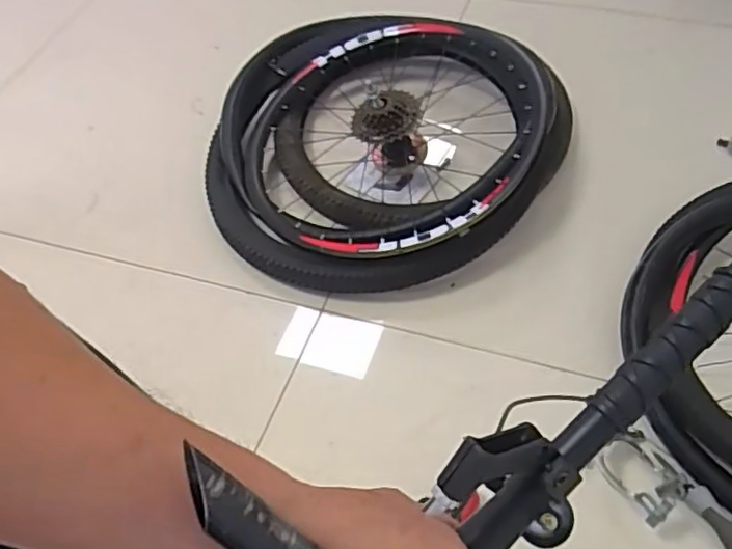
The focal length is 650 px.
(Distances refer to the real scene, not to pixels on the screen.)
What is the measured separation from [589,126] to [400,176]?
0.436 metres

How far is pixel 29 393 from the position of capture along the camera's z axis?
0.254m

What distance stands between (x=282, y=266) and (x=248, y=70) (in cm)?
41.9

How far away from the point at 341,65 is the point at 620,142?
0.524 m

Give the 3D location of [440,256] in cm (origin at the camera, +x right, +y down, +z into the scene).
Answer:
(10.2, -2.3, 87.4)

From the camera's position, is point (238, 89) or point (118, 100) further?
point (118, 100)

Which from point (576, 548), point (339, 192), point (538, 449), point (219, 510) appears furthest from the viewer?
point (339, 192)

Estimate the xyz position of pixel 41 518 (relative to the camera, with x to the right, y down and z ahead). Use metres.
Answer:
(-0.123, 0.093, 0.258)

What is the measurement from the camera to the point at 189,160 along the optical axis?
1.170 meters

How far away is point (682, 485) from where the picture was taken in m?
0.695

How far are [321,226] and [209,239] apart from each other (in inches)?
6.87

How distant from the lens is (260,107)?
3.713 ft

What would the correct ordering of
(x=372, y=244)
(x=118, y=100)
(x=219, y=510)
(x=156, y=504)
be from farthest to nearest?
(x=118, y=100) → (x=372, y=244) → (x=156, y=504) → (x=219, y=510)

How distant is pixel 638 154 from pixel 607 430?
0.889 metres

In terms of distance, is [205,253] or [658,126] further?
[658,126]

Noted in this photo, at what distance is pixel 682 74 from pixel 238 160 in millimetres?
813

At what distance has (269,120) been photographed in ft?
3.671

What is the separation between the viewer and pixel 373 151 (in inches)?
39.72

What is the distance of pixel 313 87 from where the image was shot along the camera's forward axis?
1.158 metres

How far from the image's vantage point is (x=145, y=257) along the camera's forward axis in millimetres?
1029

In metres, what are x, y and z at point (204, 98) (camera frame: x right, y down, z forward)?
(-0.303, -0.333, 1.276)

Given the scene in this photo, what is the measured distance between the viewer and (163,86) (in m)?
1.304

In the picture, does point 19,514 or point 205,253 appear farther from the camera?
point 205,253
